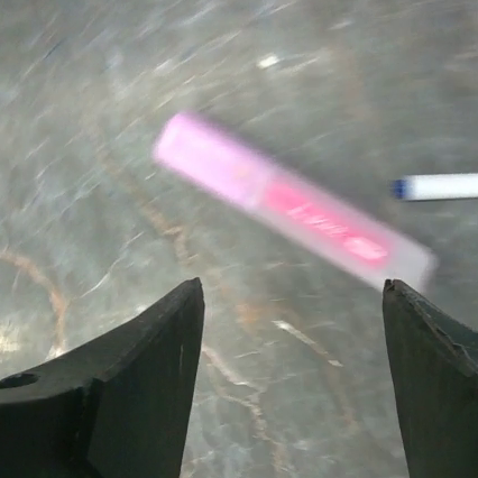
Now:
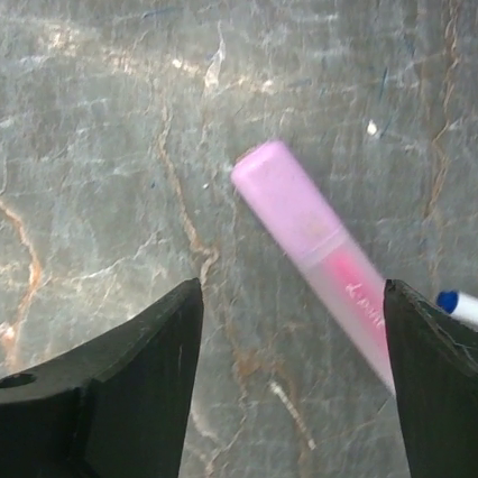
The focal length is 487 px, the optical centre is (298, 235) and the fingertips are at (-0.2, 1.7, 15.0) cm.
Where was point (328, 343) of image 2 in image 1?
[310, 269]
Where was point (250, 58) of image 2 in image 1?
[138, 52]
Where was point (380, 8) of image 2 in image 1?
out of view
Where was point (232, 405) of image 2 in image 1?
[252, 352]
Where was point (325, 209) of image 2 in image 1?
[245, 152]
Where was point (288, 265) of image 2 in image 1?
[240, 212]
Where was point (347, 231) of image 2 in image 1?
[277, 163]
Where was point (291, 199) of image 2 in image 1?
[212, 155]
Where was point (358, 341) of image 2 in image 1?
[333, 257]
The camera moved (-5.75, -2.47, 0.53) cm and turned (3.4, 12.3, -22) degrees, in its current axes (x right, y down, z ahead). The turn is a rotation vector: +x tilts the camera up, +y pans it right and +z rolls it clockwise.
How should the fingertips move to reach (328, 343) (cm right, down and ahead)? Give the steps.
Match in image 1: (310, 269)
Lens distortion: small
Corrected for the turn = (310, 269) rotated by (-3.4, -12.3, 22) degrees = (187, 280)
Disparity in x = 187 - 328 = -141 px
Pixels from centre = 187 - 298 = -111 px
Depth = (focal length × move right - pixels from centre × move ahead) / disparity = (487 × (-5.75) - (-111) × 0.53) / (-141) = (-2800.25 - (-58.83)) / (-141) = -2741.42 / (-141) = 19.4 cm
Right of the camera = (x - centre x) × depth / focal length = (328 - 298) × 19.4 / 487 = 1.2 cm
Down from the camera = (y - centre y) × depth / focal length = (343 - 235) × 19.4 / 487 = 4.3 cm
Offset = (right, down, depth) - fingertips = (1.2, 4.3, 19.4) - (-0.2, 1.7, 15.0) = (1.4, 2.6, 4.4) cm
Would closing now pinch that exact spot? no
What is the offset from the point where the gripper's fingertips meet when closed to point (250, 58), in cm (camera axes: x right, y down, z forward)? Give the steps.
Match in image 1: (138, 52)
Lens distortion: small
Corrected for the turn = (138, 52) rotated by (-3.4, -12.3, 22) degrees = (103, 1)
Disparity in x = 103 - 250 = -147 px
Pixels from centre = 103 - 298 = -195 px
Depth = (focal length × move right - pixels from centre × move ahead) / disparity = (487 × (-5.75) - (-195) × 0.53) / (-147) = (-2800.25 - (-103.35)) / (-147) = -2696.9 / (-147) = 18.3 cm
Right of the camera = (x - centre x) × depth / focal length = (250 - 298) × 18.3 / 487 = -1.8 cm
Down from the camera = (y - centre y) × depth / focal length = (58 - 235) × 18.3 / 487 = -6.7 cm
Offset = (right, down, depth) - fingertips = (-1.8, -6.7, 18.3) - (-0.2, 1.7, 15.0) = (-1.6, -8.4, 3.3) cm
Would closing now pinch that exact spot? no
